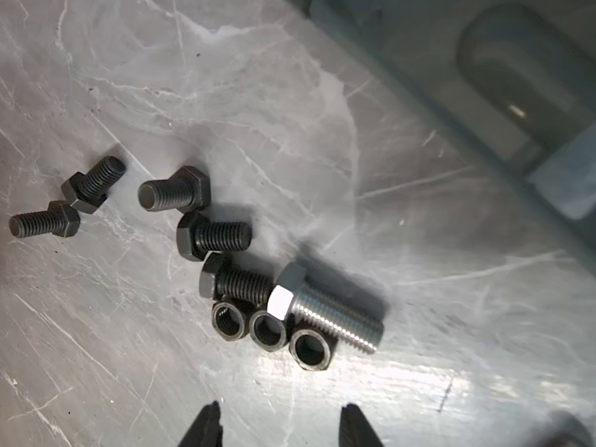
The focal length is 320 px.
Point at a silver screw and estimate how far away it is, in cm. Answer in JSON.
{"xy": [295, 298], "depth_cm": 14.0}
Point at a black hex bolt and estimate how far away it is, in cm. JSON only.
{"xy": [57, 220], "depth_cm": 21.2}
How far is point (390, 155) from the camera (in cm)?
13.2
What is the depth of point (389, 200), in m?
0.136
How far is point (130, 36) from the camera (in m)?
0.176
